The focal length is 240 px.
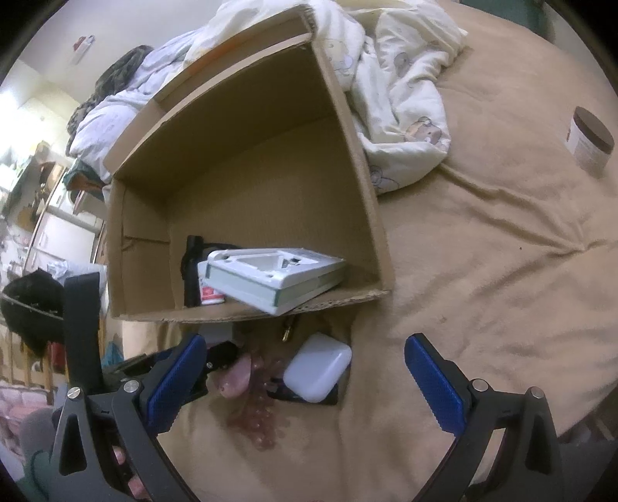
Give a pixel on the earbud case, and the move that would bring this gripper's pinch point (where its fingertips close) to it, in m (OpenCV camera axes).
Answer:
(317,367), offset (0.006, 0.039, 0.041)

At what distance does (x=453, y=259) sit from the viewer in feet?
0.557

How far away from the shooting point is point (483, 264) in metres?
0.156

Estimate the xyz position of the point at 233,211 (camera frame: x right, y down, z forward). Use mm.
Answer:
(-84, -64, 257)

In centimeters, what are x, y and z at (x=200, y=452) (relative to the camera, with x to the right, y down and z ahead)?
(-12.8, 22.1, 19.8)

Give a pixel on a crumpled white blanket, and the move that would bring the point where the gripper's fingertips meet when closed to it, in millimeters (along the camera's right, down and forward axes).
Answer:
(398, 97), offset (104, -234, 79)

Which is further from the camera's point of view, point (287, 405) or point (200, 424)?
point (200, 424)

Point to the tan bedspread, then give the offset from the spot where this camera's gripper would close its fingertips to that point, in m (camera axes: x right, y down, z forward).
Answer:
[483, 270], offset (0.141, -0.034, 0.025)

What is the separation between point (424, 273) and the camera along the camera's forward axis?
0.177 meters

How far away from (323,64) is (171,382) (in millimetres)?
188

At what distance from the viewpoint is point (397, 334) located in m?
0.171

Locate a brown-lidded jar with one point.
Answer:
(589,141)

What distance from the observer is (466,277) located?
16.0 centimetres

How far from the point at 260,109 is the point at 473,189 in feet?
0.706

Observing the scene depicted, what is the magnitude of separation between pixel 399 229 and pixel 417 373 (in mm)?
138

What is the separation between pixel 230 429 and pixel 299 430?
0.080 m

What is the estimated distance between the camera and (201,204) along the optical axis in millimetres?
281

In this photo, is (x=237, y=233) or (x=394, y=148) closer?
(x=394, y=148)

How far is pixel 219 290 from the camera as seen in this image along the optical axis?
0.111 m

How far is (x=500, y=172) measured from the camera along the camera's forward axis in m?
0.161

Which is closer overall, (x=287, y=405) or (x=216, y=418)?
(x=287, y=405)
